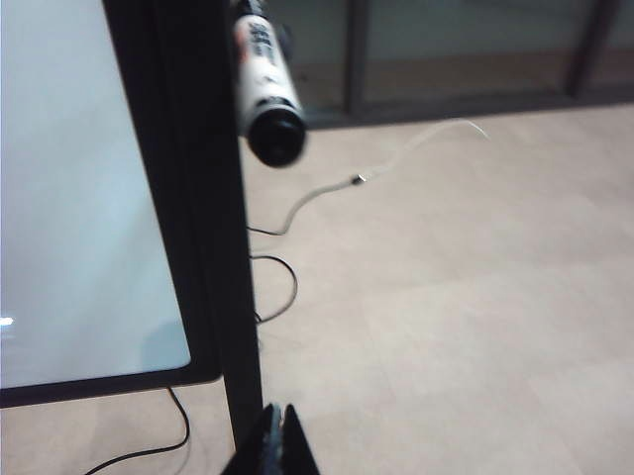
1. If I'm looking through this camera, how far away is the surface at (x=619, y=227)? Give it in feet. A rough figure will do.
5
2. Does the marker pen near (x=264, y=85) fall at a range of less than 0.2 feet from the camera?
no
3. between the surface at (x=480, y=292) and the surface at (x=118, y=190) which is further from camera
surface at (x=480, y=292)
4. How far away does the surface at (x=531, y=144) sit from the point where this was shot? Give it in feet. A rough figure will do.
6
5. Camera-to-surface at (x=595, y=39) range? Give it in feet. A rough figure will do.
6
6. Checking: how far is the surface at (x=576, y=287) from my camera right now? Give it in feet. A rough figure will do.
4
7. depth of the surface at (x=597, y=164)
Give it in feet. A rough figure will do.
6
